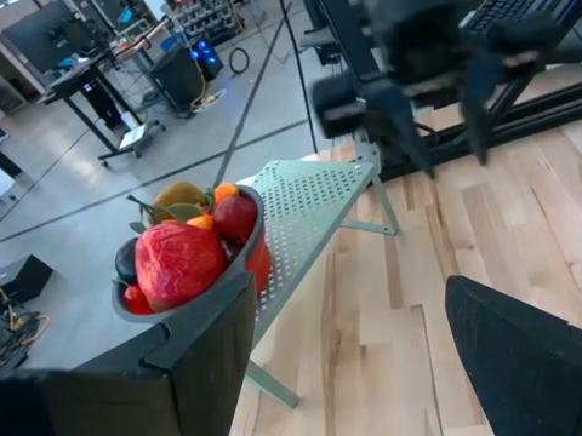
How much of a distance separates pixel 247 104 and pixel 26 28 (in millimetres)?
1976

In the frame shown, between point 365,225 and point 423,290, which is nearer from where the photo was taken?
point 423,290

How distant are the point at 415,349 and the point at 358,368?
0.246 feet

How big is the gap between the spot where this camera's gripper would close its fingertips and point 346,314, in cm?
46.1

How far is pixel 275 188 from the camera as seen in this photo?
0.61 meters

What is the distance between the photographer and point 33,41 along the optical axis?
3568 mm

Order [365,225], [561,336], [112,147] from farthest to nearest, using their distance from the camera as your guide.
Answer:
[112,147]
[365,225]
[561,336]

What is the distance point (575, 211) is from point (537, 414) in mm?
533

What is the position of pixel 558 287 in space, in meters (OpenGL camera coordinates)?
(0.307, -0.080, -0.428)

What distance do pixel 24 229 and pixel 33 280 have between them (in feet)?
5.03

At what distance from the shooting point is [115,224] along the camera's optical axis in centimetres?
334.5

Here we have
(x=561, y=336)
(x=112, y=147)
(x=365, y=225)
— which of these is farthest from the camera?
(x=112, y=147)

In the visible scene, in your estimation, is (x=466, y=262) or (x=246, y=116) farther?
(x=246, y=116)

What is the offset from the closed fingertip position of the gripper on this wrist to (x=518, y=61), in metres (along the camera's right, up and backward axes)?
(0.161, 0.143, -0.187)

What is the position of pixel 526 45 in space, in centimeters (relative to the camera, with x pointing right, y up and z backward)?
(17.8, 13.1, -28.4)

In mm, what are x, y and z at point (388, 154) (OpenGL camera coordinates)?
(177, 115, -698)

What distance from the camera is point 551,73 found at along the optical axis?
701 millimetres

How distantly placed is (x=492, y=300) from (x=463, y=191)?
57.3 cm

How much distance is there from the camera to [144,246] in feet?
1.20

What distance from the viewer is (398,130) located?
29.4cm

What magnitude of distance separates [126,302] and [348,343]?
0.28 m

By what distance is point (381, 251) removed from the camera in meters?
0.60

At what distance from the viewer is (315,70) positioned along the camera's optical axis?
3.61m

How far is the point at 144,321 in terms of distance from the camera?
0.39 meters

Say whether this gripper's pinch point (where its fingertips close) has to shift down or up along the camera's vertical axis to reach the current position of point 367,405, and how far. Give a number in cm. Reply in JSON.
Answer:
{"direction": "down", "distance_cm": 19.6}

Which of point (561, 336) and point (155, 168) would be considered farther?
point (155, 168)

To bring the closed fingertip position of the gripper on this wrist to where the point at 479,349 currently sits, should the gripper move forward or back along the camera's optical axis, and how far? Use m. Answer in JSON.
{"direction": "back", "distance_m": 0.023}
